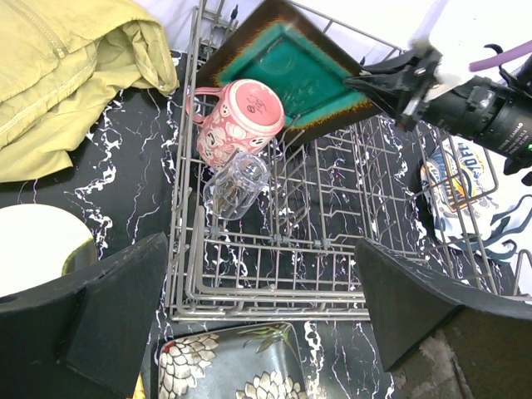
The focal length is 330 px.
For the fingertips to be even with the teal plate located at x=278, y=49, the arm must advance 12 inches.
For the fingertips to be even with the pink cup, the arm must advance 10 inches.
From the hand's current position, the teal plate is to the right.
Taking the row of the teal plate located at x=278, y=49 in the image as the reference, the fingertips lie below it.
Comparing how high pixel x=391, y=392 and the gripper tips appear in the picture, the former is lower.
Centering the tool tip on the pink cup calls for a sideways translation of 1 inch to the left.
